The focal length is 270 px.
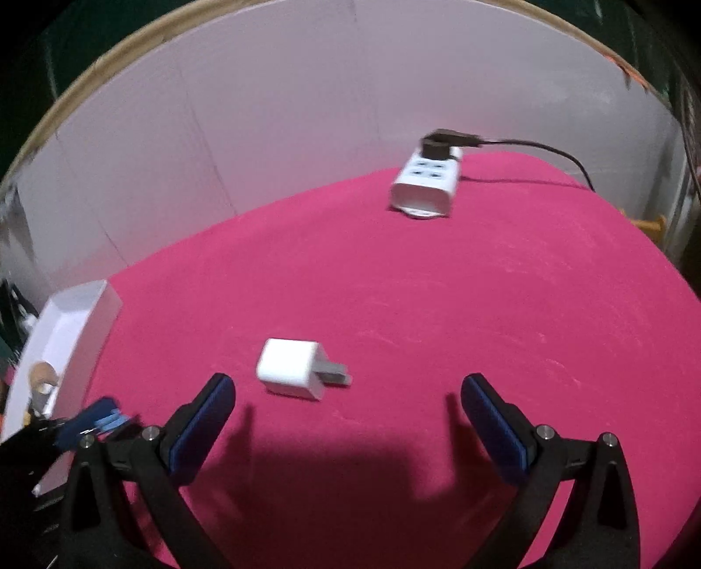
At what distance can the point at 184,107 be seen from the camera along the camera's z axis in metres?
0.196

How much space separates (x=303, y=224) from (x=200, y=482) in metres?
0.233

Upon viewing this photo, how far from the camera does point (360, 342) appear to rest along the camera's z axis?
0.517 feet

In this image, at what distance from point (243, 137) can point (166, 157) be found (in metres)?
0.096

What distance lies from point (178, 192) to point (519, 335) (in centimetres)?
36.2

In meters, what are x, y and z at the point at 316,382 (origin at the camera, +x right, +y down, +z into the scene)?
(-0.016, 0.044, 0.131)

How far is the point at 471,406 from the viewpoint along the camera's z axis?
0.316 feet

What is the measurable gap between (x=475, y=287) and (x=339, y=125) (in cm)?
22.8

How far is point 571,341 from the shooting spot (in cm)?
12.1

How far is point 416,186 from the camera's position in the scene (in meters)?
0.213

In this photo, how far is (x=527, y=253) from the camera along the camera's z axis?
17.5 centimetres

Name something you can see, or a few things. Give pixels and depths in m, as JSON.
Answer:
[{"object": "white charger plug", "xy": [291, 367], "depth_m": 0.125}]

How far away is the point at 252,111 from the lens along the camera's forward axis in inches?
8.86

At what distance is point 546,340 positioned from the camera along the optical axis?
0.416 feet

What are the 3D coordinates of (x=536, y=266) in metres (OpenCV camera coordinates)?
(0.141, -0.022, 0.165)

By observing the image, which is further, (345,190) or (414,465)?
(345,190)

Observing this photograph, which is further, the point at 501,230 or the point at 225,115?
the point at 225,115

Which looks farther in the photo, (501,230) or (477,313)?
(501,230)
